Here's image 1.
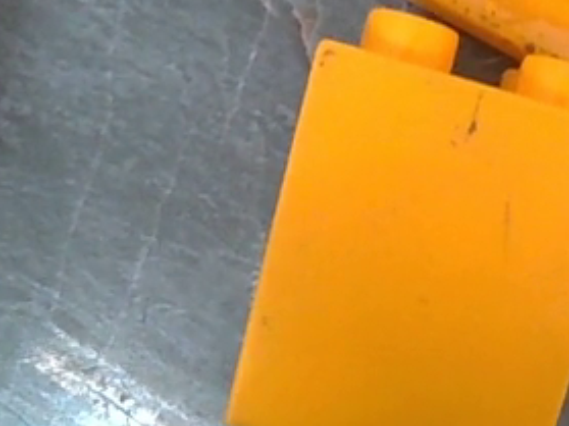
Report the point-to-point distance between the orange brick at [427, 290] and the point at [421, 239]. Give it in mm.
5 millimeters
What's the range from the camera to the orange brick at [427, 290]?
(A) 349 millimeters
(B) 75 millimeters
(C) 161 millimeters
B
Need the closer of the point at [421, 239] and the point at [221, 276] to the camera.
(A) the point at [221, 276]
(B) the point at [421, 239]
B
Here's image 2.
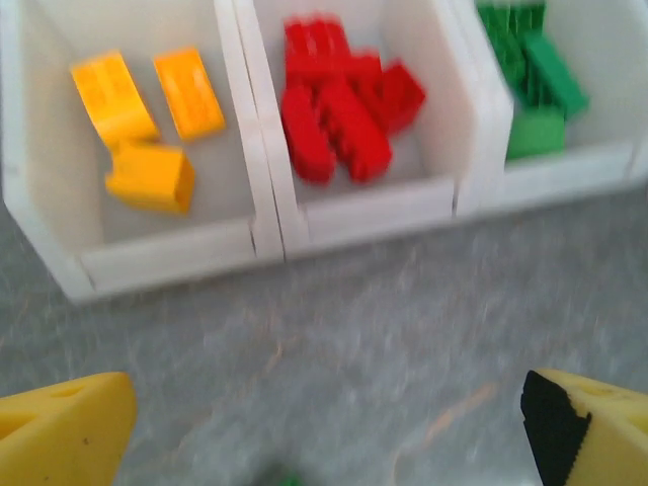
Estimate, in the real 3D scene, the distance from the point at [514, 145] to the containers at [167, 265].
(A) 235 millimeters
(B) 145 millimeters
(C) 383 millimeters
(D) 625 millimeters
A
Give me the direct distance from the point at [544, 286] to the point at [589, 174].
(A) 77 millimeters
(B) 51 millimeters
A
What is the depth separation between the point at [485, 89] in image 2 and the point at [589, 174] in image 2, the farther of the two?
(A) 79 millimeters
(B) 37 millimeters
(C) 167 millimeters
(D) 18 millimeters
B
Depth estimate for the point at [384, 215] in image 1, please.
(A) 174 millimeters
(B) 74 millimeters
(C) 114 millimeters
B
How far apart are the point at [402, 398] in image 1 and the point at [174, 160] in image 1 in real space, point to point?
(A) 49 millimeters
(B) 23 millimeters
A
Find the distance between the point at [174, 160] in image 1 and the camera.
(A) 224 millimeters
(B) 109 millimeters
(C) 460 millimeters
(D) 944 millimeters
B
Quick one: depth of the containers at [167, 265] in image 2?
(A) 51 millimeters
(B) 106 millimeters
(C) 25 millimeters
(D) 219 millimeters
D
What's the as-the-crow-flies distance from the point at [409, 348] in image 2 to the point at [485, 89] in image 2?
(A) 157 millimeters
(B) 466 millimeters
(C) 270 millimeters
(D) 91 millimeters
A
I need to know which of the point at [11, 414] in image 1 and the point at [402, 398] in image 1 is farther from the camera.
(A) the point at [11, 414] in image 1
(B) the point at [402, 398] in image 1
A
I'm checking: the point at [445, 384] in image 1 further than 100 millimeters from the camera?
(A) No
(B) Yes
A
